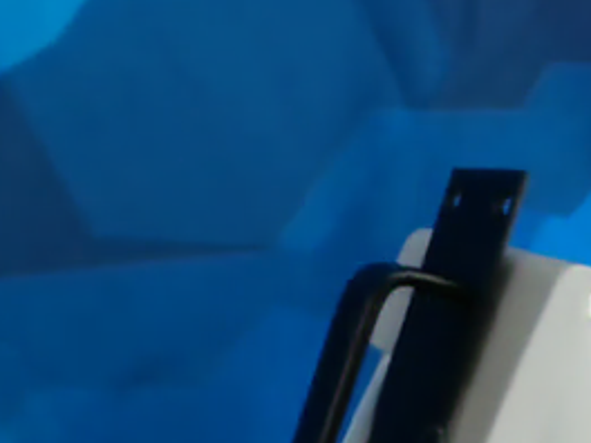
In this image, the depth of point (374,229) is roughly 44.0 cm.
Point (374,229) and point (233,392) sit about 9.3 cm from each other.
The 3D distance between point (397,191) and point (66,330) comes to 15.3 cm.
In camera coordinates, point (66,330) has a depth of 39.7 cm.
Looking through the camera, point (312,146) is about 42.5 cm away.
